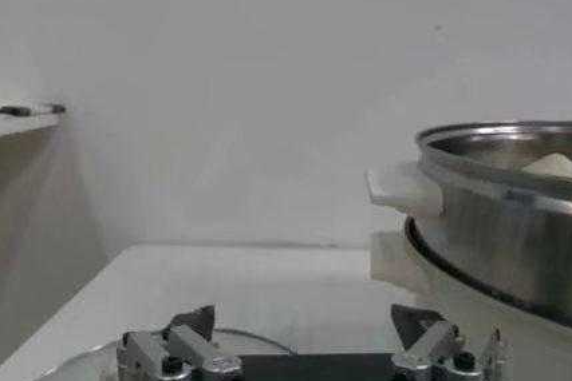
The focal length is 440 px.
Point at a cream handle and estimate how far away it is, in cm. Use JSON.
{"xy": [401, 187], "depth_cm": 29.0}
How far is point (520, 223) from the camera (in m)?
0.227
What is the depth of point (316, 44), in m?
0.620
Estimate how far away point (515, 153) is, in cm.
41.7
